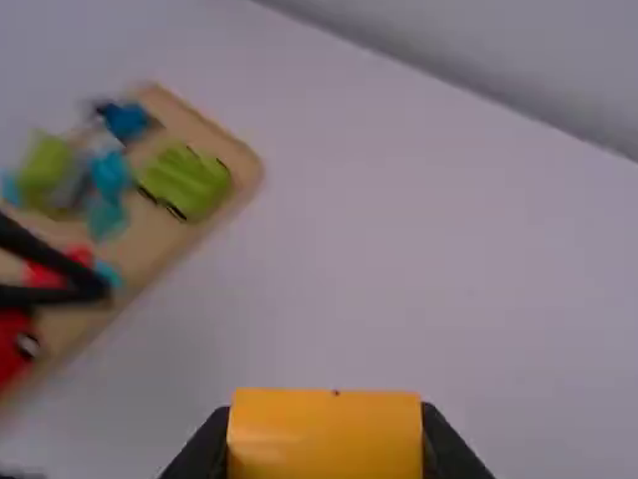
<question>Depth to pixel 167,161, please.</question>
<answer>Approximately 464 millimetres</answer>
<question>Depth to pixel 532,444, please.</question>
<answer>Approximately 255 millimetres</answer>
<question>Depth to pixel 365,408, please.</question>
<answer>Approximately 85 millimetres</answer>
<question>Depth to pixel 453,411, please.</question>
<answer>Approximately 278 millimetres</answer>
